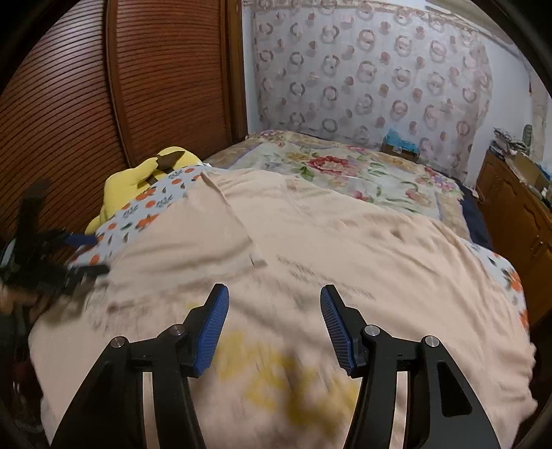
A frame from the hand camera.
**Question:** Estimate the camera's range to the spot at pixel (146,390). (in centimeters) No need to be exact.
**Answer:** ~12 cm

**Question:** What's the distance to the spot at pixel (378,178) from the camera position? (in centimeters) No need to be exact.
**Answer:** ~85 cm

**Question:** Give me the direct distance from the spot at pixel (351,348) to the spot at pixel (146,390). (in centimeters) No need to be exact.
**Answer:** ~16 cm

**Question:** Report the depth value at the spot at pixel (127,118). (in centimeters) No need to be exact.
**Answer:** ~59 cm

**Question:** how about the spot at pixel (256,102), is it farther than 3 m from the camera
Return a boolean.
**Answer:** false

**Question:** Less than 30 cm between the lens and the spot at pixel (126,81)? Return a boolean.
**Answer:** false

